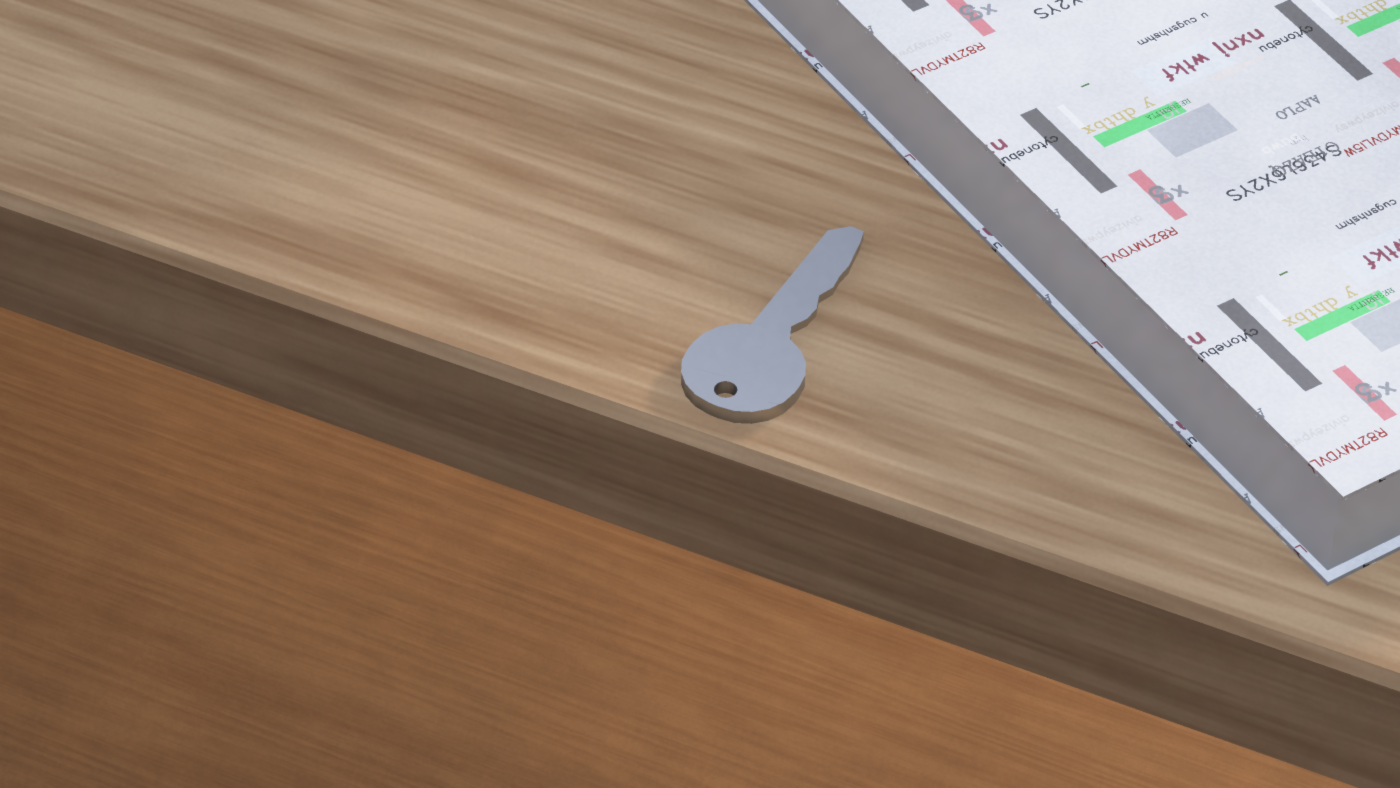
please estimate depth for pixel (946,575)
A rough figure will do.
Measured from the camera, pixel (946,575) is 758mm away.
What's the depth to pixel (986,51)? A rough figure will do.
From where the picture was taken, pixel (986,51) is about 803mm away.
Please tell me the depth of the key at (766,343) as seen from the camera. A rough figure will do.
The key at (766,343) sits 776mm from the camera.
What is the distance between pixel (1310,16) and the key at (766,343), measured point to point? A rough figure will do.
Pixel (1310,16) and the key at (766,343) are 120mm apart.
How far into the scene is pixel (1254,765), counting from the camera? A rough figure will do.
In camera coordinates, pixel (1254,765) has a depth of 1720mm.
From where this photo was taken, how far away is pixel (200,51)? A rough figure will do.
By my estimate, pixel (200,51) is 831mm from the camera.
